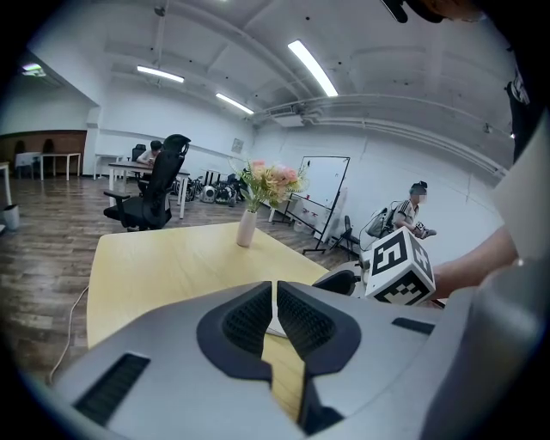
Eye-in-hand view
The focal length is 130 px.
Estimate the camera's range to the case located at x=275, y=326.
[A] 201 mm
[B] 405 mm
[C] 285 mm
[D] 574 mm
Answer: A
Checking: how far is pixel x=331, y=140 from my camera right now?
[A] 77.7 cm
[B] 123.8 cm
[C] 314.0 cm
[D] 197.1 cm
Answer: C
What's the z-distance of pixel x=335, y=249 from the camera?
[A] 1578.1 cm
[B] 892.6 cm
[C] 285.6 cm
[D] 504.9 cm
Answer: C
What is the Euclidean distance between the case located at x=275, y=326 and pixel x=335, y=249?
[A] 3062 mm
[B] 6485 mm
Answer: A
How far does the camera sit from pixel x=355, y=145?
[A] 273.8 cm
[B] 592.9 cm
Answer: A
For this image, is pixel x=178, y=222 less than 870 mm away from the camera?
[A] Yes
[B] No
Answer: B
